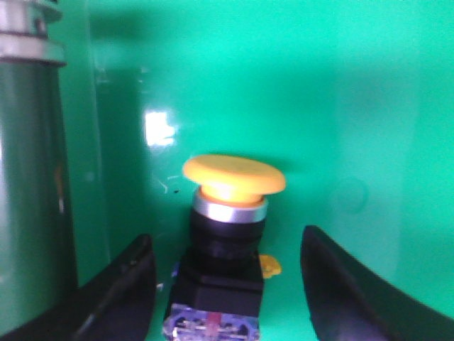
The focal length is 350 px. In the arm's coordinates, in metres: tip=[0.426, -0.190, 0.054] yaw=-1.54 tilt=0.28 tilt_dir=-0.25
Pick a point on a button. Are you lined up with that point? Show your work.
Button: pixel (234, 177)
Going straight down, the gripper lands at: (232, 251)
Gap right in the image ≈ 0.002 m
Gap up in the image ≈ 0.027 m
Image right, in the arm's axes = (cos(yaw), sin(yaw)) = (cos(-1.54), sin(-1.54)) = (0.031, -1.000)
Image up, in the arm's axes = (-sin(yaw), cos(yaw)) = (1.000, 0.031)
Move = gap right · image right + gap up · image up = 0.002 · (0.031, -1.000) + 0.027 · (1.000, 0.031) = (0.027, -0.001) m
New position = tip + move = (0.426, -0.190) + (0.027, -0.001) = (0.453, -0.191) m
Distance to move = √(0.027² + (-0.001)²) = 0.027 m
Lined up (within 0.02 m)? 0.027 ≥ 0.02, so no
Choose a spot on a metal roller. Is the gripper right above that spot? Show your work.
Metal roller: pixel (28, 178)
Going straight down, the gripper lands at: (232, 251)
Gap right in the image ≈ -0.051 m
Gap up in the image ≈ 0.033 m
Image right, in the arm's axes = (cos(yaw), sin(yaw)) = (cos(-1.54), sin(-1.54)) = (0.031, -1.000)
Image up, in the arm's axes = (-sin(yaw), cos(yaw)) = (1.000, 0.031)
Move = gap right · image right + gap up · image up = -0.051 · (0.031, -1.000) + 0.033 · (1.000, 0.031) = (0.031, 0.052) m
New position = tip + move = (0.426, -0.190) + (0.031, 0.052) = (0.457, -0.138) m
Distance to move = √(0.031² + 0.052²) = 0.061 m
Lined up (within 0.02 m)? 0.061 ≥ 0.02, so no
